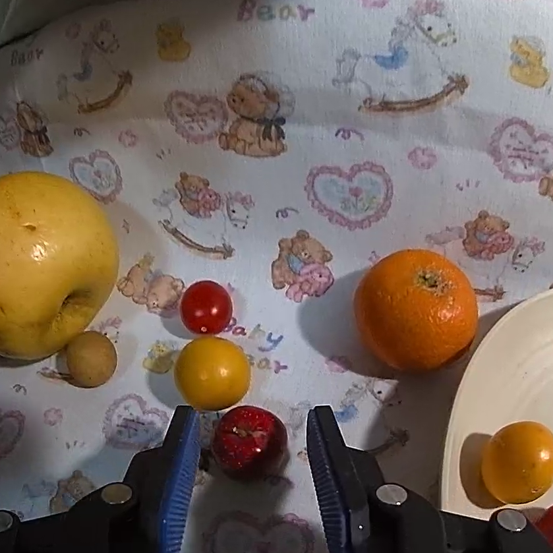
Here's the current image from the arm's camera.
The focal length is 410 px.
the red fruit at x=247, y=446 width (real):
0.9 in
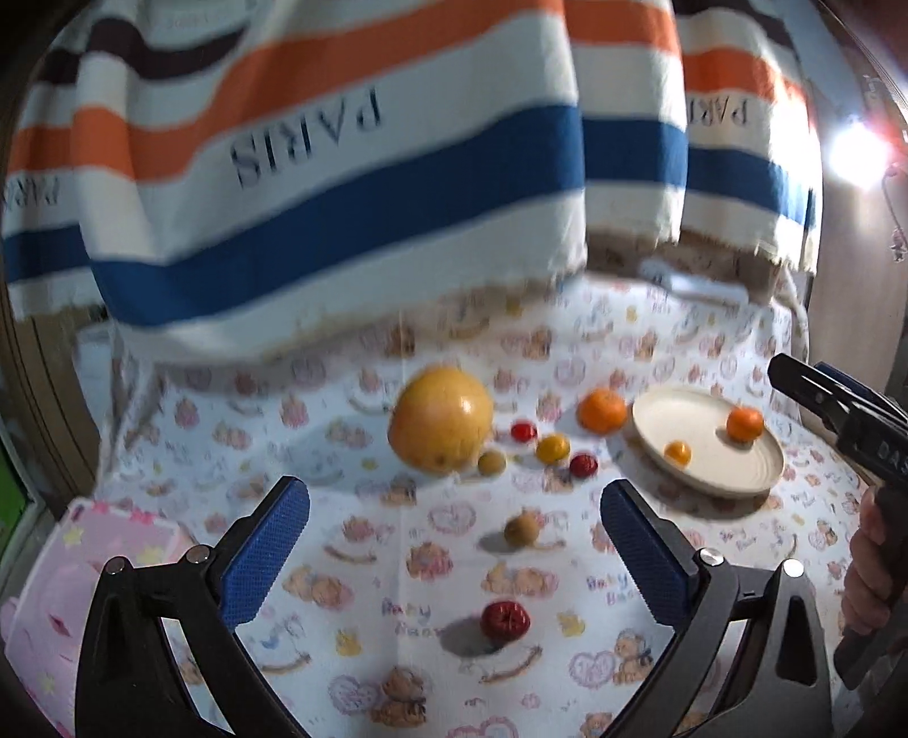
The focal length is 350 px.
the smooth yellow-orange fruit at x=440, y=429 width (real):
2.8 in
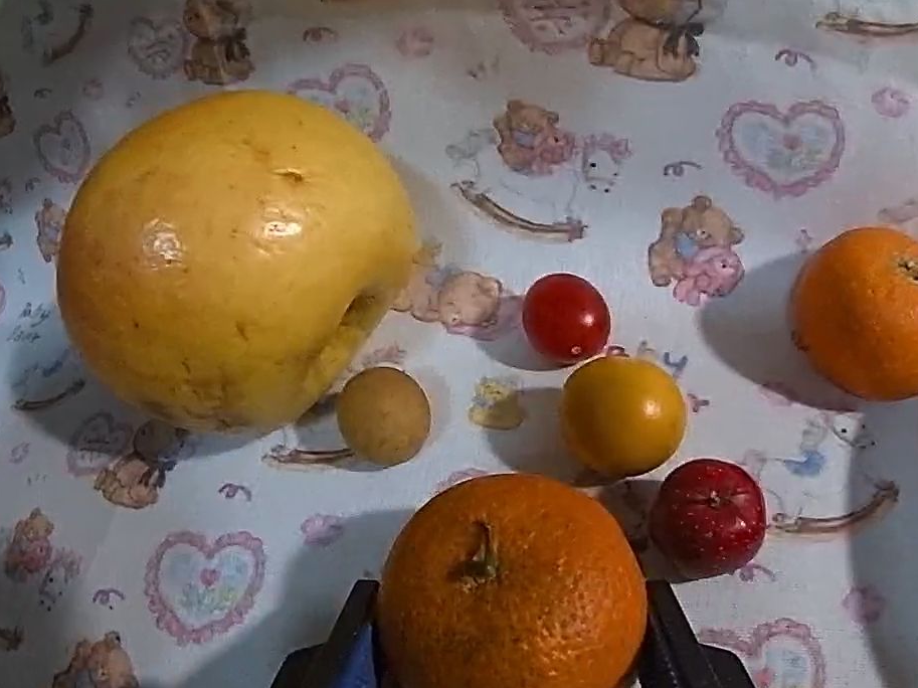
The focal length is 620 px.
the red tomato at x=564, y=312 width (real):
0.9 in
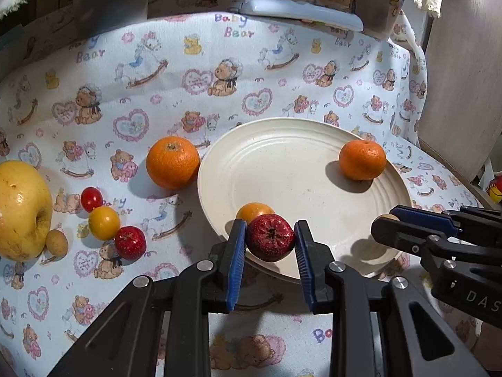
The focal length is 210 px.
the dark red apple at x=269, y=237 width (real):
1.0 in
